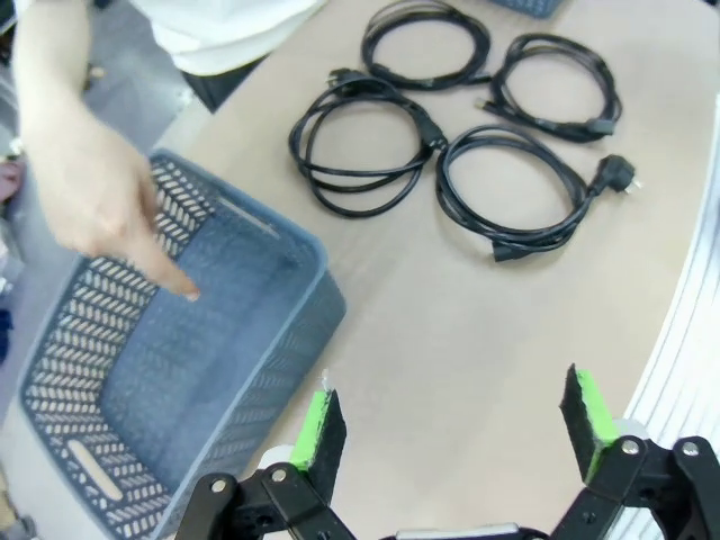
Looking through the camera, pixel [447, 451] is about 0.344 metres away.
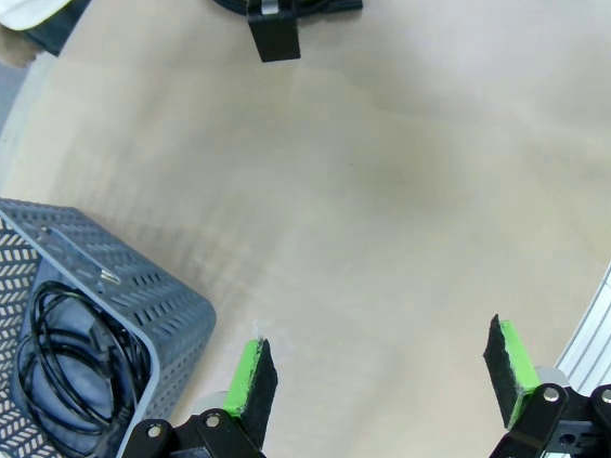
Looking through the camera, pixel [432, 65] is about 0.303 metres away.
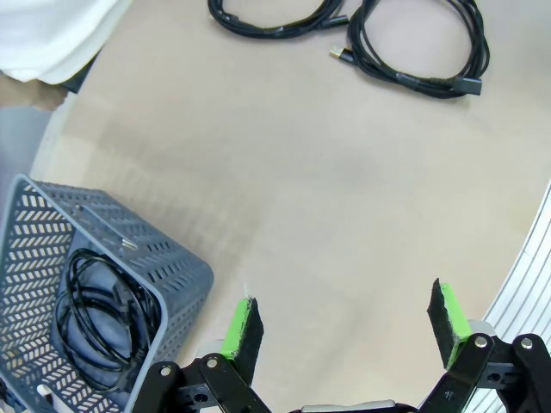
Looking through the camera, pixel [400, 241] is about 0.303 metres away.
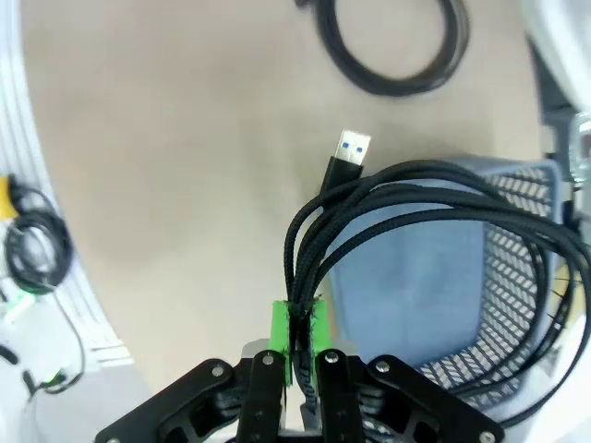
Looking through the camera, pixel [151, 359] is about 0.389 metres away.
